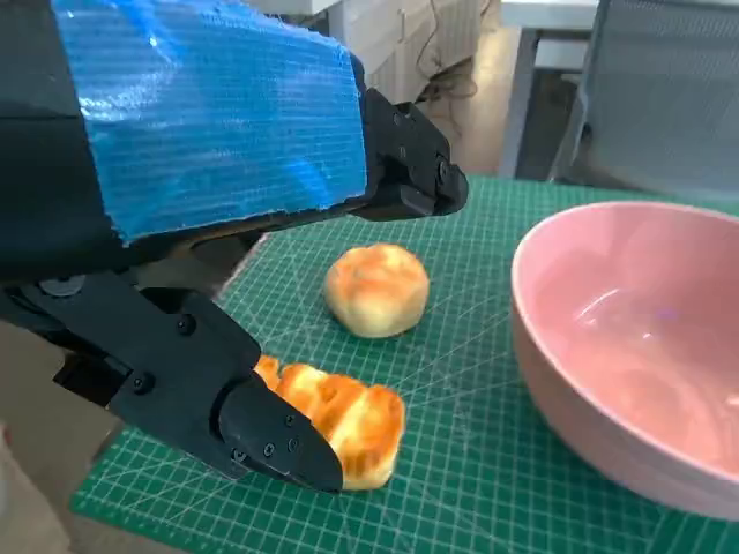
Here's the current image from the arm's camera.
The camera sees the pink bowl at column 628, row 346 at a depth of 31.6cm.
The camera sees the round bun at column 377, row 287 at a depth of 31.5cm.
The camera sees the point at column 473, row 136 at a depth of 219.3cm.
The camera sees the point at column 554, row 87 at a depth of 133.3cm.
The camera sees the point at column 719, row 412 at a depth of 27.4cm.
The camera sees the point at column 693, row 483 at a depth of 16.8cm.
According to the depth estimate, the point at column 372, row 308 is 31.4cm from the camera.
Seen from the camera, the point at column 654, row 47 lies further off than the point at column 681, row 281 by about 52.9cm.
